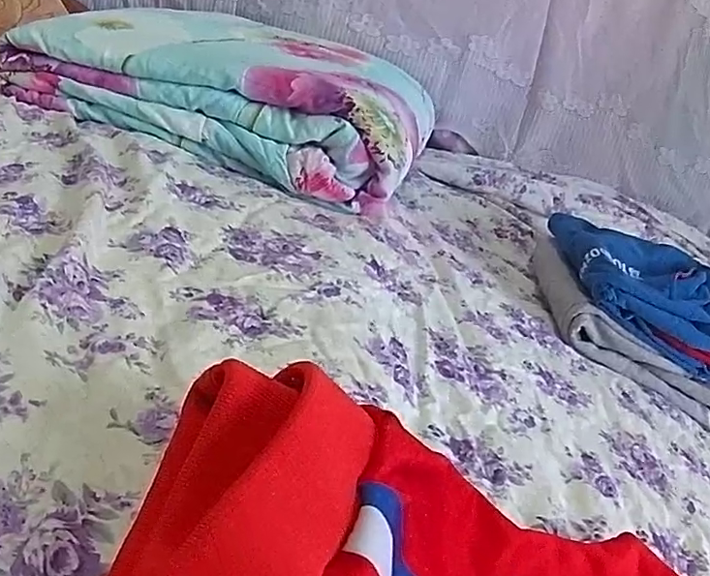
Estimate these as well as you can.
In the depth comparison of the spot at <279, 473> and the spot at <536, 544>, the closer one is the spot at <279, 473>.
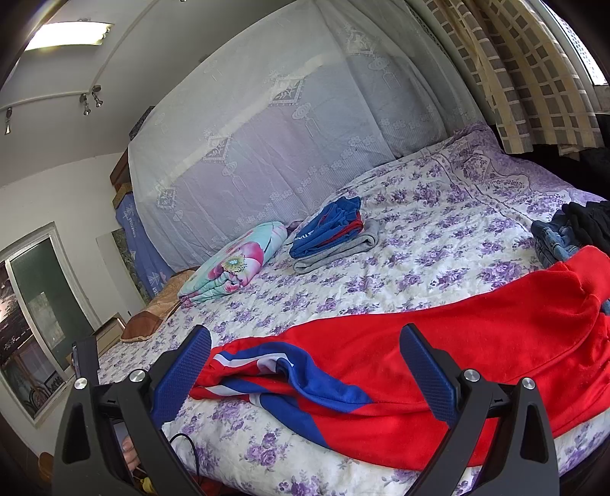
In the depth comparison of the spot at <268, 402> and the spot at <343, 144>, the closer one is the spot at <268, 402>.
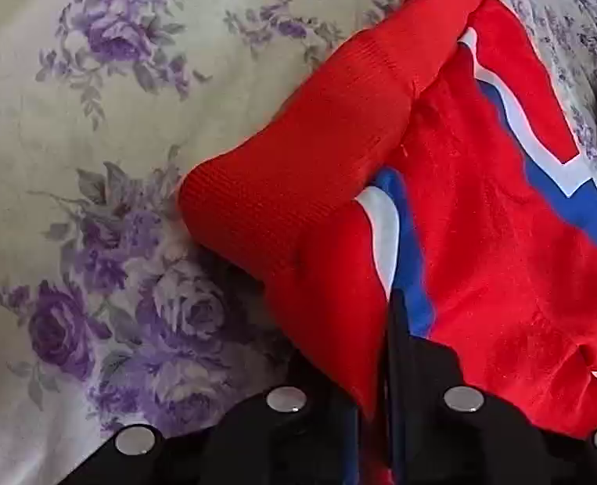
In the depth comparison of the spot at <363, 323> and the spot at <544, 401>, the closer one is the spot at <363, 323>.
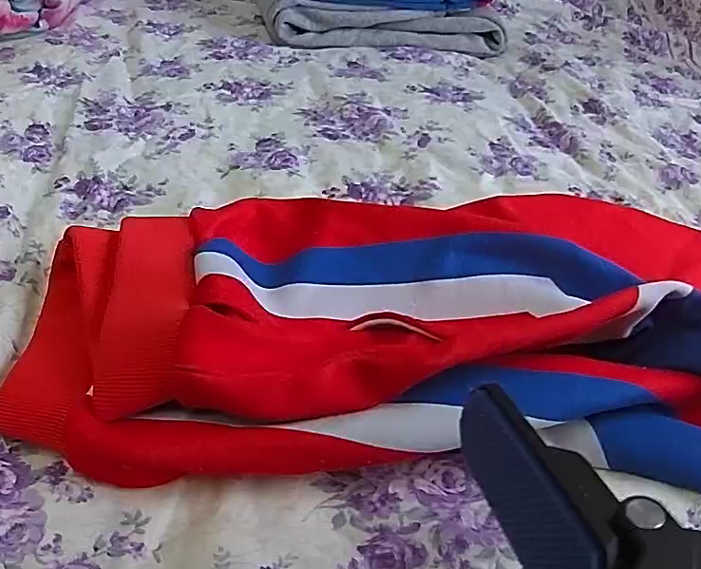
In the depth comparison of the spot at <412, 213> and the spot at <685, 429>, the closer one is the spot at <685, 429>.
